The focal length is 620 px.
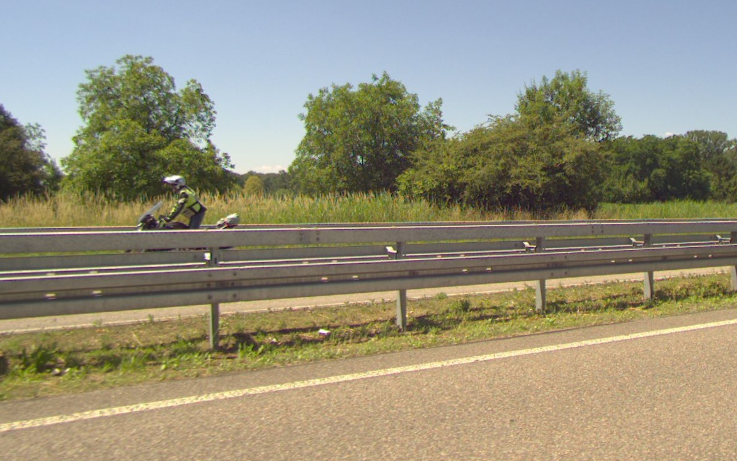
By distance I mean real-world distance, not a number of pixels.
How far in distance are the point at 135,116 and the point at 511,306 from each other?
149 ft

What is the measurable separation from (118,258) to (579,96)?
30623 mm

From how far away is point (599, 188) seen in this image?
35.9m

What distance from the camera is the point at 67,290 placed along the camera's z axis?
17.7 ft

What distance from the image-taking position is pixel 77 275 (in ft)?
17.6

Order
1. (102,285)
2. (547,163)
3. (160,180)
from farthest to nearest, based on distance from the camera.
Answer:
(160,180) > (547,163) > (102,285)

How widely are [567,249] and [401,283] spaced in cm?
235

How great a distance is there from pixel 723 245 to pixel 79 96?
164ft

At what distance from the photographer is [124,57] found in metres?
48.1

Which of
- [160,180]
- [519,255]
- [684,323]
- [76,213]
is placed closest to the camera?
[684,323]

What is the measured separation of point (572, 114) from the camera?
3346cm

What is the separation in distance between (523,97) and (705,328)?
2869cm

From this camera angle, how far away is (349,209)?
2476 cm

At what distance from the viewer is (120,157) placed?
46397 mm

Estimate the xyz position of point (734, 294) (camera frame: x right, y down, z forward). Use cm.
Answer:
(507, 87, 819)

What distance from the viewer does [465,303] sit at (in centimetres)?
758

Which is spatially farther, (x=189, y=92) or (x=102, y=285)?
(x=189, y=92)

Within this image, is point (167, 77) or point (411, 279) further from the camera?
point (167, 77)

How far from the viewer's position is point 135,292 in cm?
556

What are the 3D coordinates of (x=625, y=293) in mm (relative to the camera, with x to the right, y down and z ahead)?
(3607, 858, 8461)

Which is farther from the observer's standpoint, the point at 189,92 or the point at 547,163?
the point at 189,92

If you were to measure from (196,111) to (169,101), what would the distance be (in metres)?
2.45

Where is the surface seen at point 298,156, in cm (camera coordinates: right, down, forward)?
(-588, -610, 5395)
